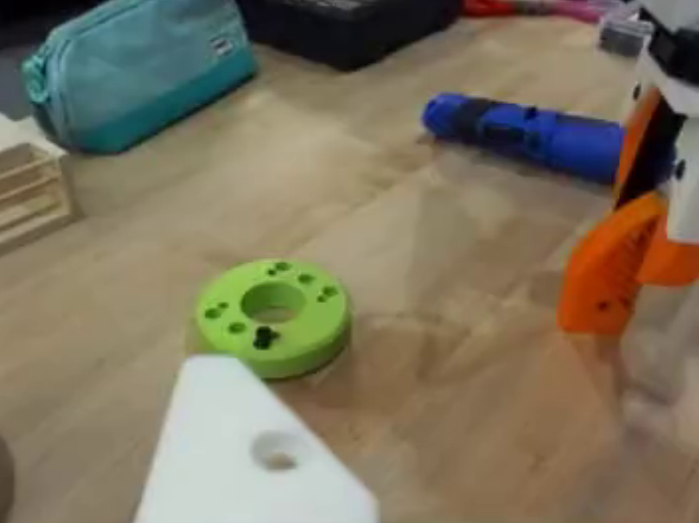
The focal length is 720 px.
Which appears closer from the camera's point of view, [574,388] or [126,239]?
[574,388]

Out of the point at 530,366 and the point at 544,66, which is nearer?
the point at 530,366

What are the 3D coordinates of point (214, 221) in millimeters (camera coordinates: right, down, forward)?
(-96, -28, 522)

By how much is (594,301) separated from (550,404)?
0.071 metres

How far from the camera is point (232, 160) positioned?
0.595 metres

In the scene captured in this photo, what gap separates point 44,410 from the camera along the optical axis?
1.241 ft

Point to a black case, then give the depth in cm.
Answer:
(339, 2), 73.0 cm

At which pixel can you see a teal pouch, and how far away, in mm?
[132, 50], 603 mm

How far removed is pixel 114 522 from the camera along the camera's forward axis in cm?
32.6

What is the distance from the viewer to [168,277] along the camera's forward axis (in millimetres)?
470

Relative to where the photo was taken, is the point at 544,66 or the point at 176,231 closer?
the point at 176,231

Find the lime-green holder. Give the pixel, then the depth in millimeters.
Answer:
(273, 317), 435 millimeters

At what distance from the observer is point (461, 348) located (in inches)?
16.61

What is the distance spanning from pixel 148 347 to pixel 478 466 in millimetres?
196

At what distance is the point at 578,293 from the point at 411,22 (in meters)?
0.474

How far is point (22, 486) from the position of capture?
0.341 meters

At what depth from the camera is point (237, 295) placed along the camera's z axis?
0.424 m

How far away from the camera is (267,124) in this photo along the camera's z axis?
0.650 metres

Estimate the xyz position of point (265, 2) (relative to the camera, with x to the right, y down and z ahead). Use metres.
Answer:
(-0.086, -0.269, 0.766)

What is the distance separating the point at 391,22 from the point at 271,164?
10.53 inches

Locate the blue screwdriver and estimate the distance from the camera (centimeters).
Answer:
(528, 132), 57.6 centimeters
